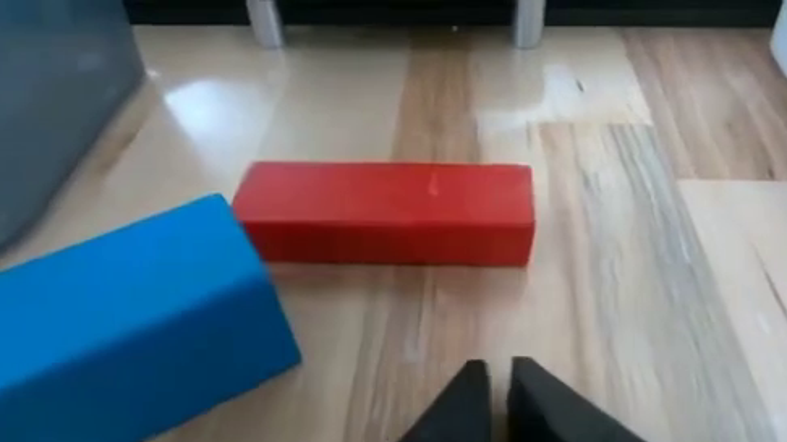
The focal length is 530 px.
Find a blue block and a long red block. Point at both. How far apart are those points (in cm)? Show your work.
Blue block: pixel (85, 350), depth: about 8.8 cm
Long red block: pixel (384, 211), depth: about 12.6 cm
Gap in the image plane: about 5.4 cm
Depth gap = 12.6 - 8.8 = 3.8 cm
Total distance = sqrt(gap in the image plane^2 + depth gap^2) = sqrt(5.4^2 + 3.8^2) = 6.6 cm
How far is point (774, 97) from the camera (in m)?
0.186
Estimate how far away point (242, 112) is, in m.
0.184
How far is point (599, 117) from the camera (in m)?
0.180
